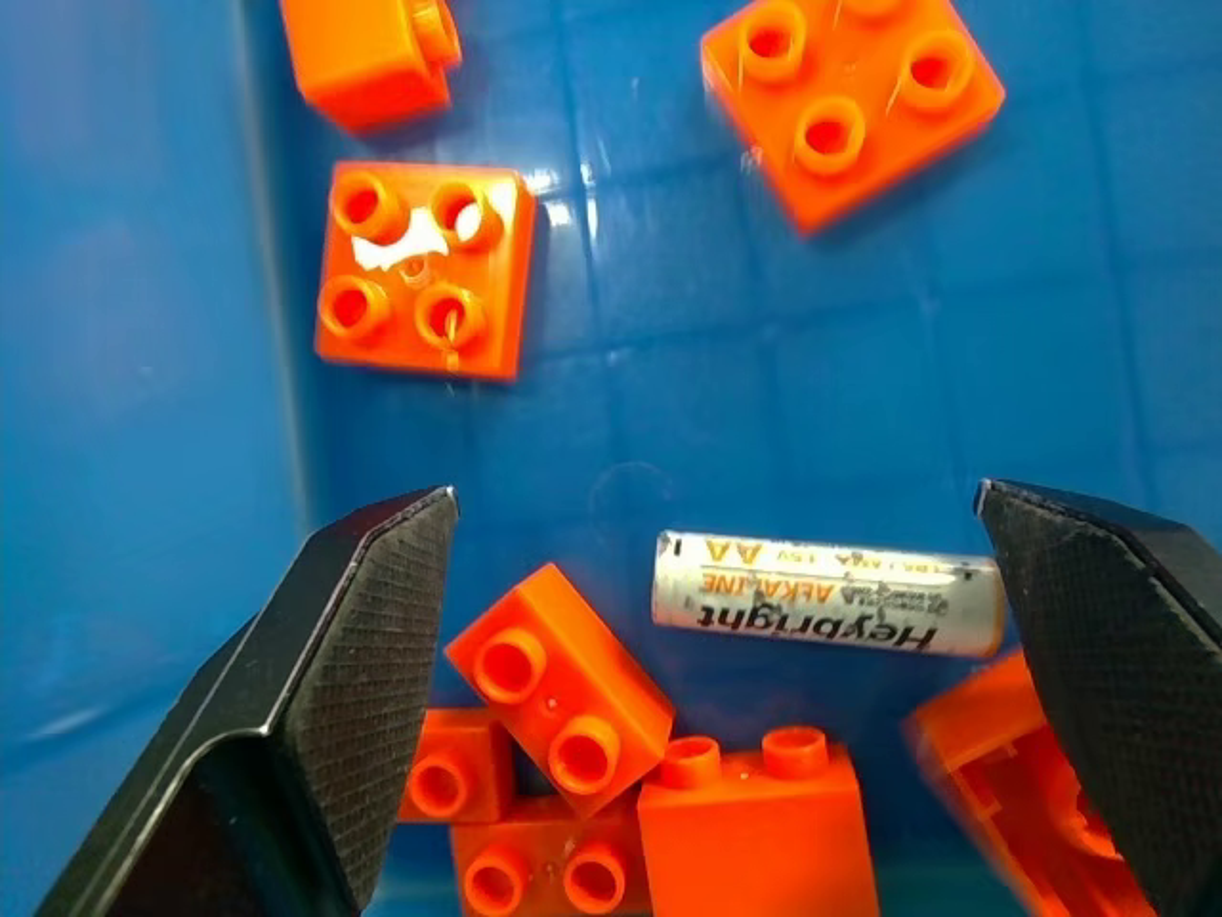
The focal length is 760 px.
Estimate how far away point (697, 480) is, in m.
0.119
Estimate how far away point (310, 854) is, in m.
0.062
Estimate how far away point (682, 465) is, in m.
0.119
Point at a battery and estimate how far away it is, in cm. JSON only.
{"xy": [827, 593], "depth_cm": 10.7}
